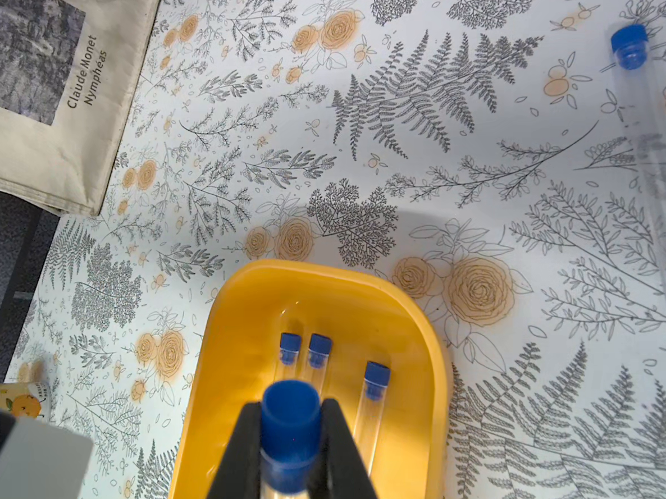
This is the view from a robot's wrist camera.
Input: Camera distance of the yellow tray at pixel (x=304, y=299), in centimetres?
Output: Looks like 29.4 cm.
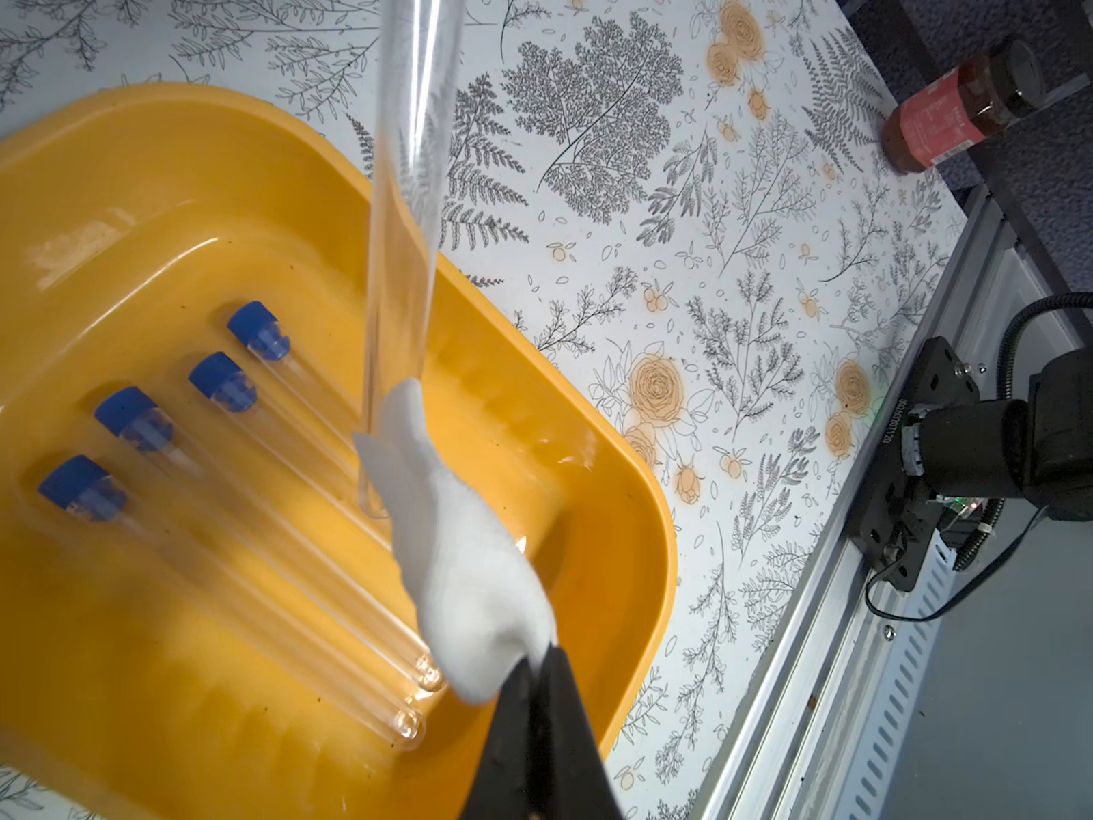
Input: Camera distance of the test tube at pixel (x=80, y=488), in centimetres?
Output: Looks like 15.2 cm.
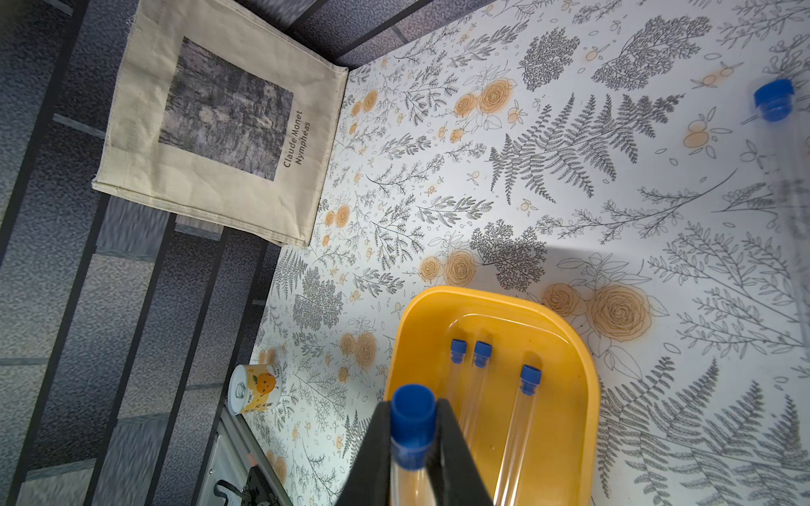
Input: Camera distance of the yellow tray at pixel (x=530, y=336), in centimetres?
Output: Looks like 25.0 cm.
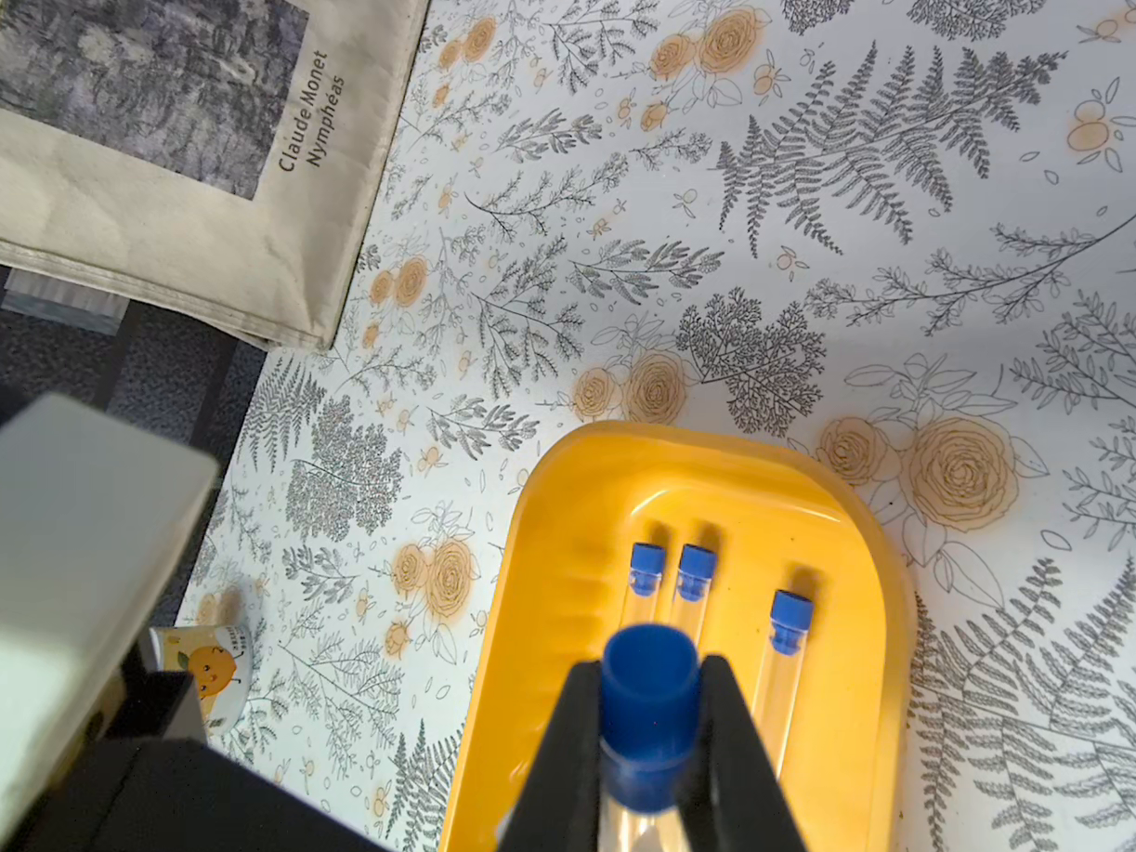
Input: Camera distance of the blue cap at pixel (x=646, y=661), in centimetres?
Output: Looks like 8.6 cm.
